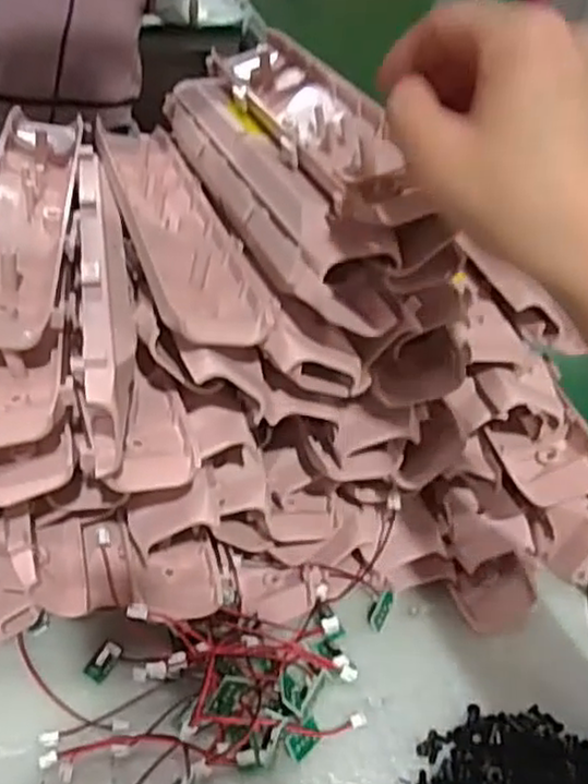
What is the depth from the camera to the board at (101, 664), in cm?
47.1
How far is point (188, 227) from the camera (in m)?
0.437
